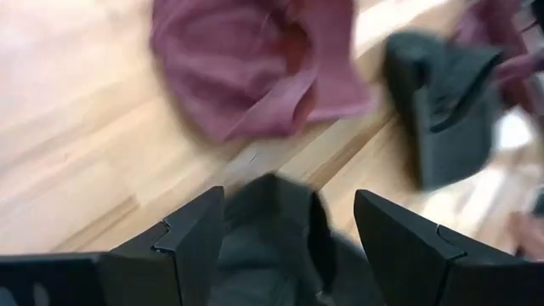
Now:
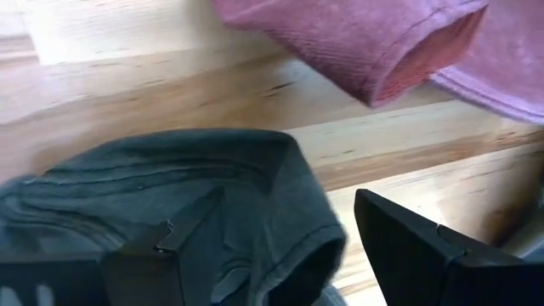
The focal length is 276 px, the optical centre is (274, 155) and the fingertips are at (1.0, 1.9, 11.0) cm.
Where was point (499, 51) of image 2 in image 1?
[332, 93]
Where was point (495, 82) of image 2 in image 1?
[336, 106]
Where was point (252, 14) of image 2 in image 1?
[232, 130]
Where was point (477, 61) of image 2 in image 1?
[324, 103]
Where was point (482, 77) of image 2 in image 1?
[330, 107]
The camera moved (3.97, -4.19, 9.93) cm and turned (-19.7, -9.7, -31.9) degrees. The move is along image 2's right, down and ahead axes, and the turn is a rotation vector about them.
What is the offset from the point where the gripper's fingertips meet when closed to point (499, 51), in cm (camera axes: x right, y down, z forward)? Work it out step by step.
Same point in image 1: (332, 93)
Lens distortion: small
Without the rotation = (332, 93) rotated by (19.7, 9.7, 31.9) degrees = (451, 43)
Shift in x = 451 - 499 = -48 px
Pixels from centre = 451 - 274 = 177 px
Depth = (focal length * move right - pixels from centre * move ahead) / shift = (276 * 3.97 - 177 * 9.93) / (-48) = (1095.72 - 1757.61) / (-48) = -661.89 / (-48) = 13.8 cm
Right of the camera ~ 11.4 cm
Down from the camera ~ -5.3 cm
From the fingertips = (right, down, depth) - fingertips = (11.4, -5.3, 13.8) - (1.0, 1.9, 11.0) = (10.4, -7.2, 2.8) cm
If I closed now, would that point be between the fingertips? no
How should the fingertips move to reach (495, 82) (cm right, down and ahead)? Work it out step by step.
Same point in image 1: (336, 106)
Lens distortion: small
Without the rotation = (336, 106) rotated by (19.7, 9.7, 31.9) degrees = (444, 60)
Shift in x = 444 - 495 = -51 px
Pixels from centre = 444 - 274 = 170 px
Depth = (focal length * move right - pixels from centre * move ahead) / shift = (276 * 3.97 - 170 * 9.93) / (-51) = (1095.72 - 1688.1) / (-51) = -592.38 / (-51) = 11.6 cm
Right of the camera ~ 9.4 cm
Down from the camera ~ -3.2 cm
From the fingertips = (right, down, depth) - fingertips = (9.4, -3.2, 11.6) - (1.0, 1.9, 11.0) = (8.4, -5.1, 0.6) cm
If I closed now, would that point be between the fingertips? no
